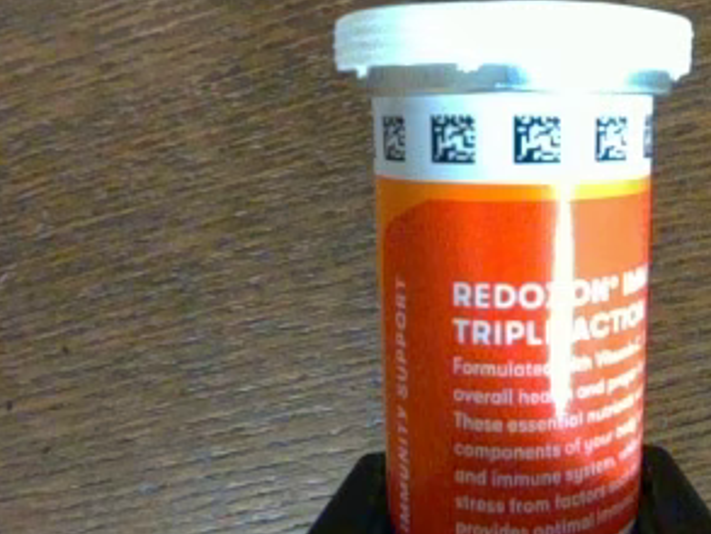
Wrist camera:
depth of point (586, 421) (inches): 2.8
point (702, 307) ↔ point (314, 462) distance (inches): 2.2
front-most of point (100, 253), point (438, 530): point (438, 530)
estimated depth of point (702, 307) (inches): 3.7
